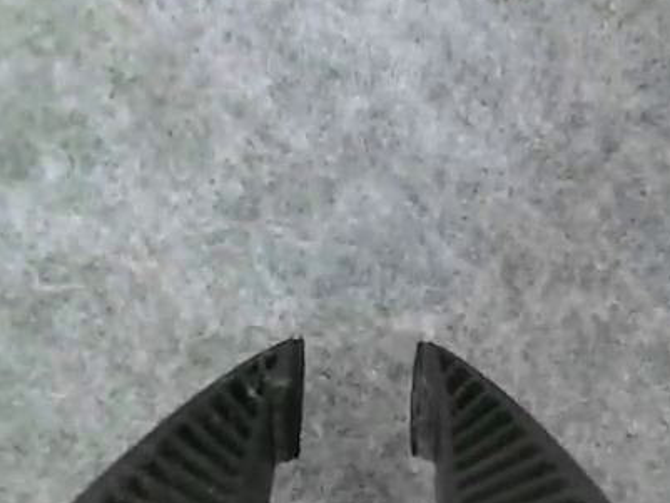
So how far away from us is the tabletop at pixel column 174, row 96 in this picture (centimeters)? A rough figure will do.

Its depth is about 15 cm.

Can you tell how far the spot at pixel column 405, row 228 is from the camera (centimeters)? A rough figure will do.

It's 15 cm away.

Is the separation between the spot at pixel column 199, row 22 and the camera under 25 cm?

Yes

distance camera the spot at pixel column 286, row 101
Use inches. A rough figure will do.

Estimated at 6 in.

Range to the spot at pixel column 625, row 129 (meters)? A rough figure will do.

Its depth is about 0.16 m.

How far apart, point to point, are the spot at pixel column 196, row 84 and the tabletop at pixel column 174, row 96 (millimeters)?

Approximately 5 mm.

